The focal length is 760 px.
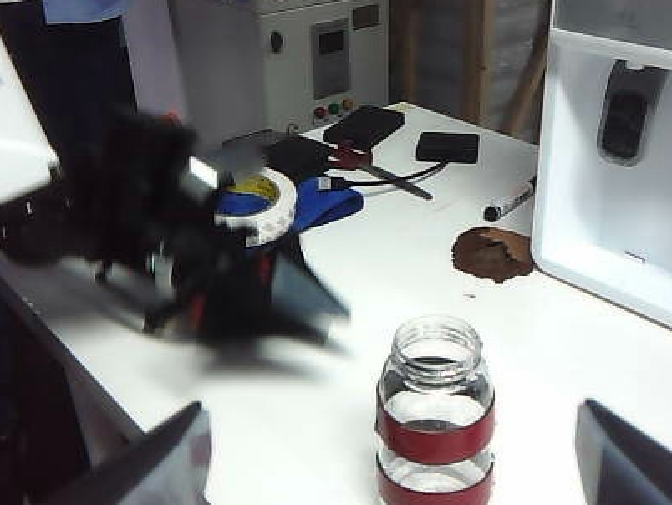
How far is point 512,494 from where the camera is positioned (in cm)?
47.1

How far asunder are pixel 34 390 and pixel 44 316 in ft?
3.707

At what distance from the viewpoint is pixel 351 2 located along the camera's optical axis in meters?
2.108

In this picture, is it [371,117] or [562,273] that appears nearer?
[562,273]

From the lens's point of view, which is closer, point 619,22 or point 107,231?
point 619,22

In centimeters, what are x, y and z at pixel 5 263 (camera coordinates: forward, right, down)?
(74.2, -31.1, 1.0)

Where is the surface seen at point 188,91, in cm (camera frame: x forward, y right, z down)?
(231.7, -44.7, -49.0)

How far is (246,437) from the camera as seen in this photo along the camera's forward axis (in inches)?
20.69

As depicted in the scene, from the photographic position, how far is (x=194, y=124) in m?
2.364

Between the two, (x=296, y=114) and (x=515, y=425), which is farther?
(x=296, y=114)

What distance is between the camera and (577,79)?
589 mm

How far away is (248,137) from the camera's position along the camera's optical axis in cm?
86.2

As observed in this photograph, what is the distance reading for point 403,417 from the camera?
393 millimetres

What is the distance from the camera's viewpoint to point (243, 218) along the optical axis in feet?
2.388

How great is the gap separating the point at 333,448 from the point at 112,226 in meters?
0.223

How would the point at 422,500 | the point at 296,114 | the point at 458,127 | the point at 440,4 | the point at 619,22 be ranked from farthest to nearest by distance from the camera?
the point at 440,4, the point at 296,114, the point at 458,127, the point at 619,22, the point at 422,500

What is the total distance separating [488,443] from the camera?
1.331ft

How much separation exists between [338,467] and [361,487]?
2.2cm

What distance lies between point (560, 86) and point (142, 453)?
1.855 feet

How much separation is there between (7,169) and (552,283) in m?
0.446

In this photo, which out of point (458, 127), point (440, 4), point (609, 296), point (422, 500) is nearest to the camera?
point (422, 500)

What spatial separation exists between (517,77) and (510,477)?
2.167 m

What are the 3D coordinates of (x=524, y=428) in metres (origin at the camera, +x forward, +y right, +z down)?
(0.517, 0.128, 0.120)
